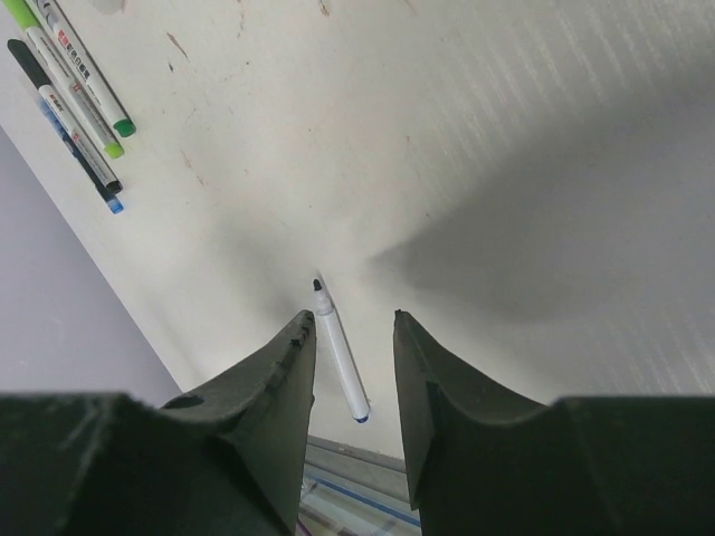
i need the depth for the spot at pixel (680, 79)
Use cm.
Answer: 7.7 centimetres
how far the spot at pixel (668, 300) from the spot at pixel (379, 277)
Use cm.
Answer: 9.6 centimetres
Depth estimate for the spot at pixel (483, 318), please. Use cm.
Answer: 14.1 centimetres
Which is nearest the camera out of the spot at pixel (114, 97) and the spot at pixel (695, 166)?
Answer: the spot at pixel (695, 166)
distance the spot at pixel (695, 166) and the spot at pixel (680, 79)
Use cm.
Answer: 1.6 centimetres
